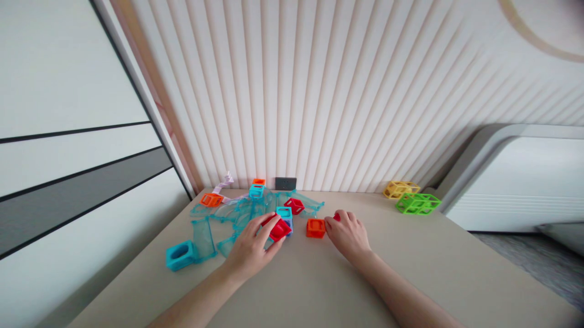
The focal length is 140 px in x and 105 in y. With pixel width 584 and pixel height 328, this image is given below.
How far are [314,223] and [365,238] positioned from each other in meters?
0.129

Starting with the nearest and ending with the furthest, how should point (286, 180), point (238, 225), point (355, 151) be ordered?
1. point (238, 225)
2. point (355, 151)
3. point (286, 180)

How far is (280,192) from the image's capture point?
0.578 metres

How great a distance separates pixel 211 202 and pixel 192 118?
0.372 meters

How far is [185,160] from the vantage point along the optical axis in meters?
0.551

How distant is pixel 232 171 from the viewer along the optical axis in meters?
0.579

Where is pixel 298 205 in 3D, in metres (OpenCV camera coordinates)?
(0.034, 0.199, 0.463)

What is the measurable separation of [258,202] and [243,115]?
392 mm

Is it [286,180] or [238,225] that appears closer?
[238,225]

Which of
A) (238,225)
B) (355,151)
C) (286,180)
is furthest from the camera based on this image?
(286,180)

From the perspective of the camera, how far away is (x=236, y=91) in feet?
1.291

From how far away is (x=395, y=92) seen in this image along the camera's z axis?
1.278 ft

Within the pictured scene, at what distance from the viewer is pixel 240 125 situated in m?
0.456

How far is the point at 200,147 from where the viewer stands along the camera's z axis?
514 millimetres

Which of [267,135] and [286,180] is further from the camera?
[286,180]

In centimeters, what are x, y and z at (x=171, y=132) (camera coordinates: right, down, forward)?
(-39.4, -12.2, 48.1)

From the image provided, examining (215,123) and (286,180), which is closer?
(215,123)

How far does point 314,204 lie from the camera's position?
52.4 centimetres

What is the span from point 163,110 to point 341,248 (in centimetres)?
69.7

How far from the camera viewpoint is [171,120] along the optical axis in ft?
1.485

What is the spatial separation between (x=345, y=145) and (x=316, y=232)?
0.369 meters

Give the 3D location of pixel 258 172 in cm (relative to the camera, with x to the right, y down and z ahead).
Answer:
(-12.1, 7.1, 57.9)

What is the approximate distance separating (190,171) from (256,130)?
371mm
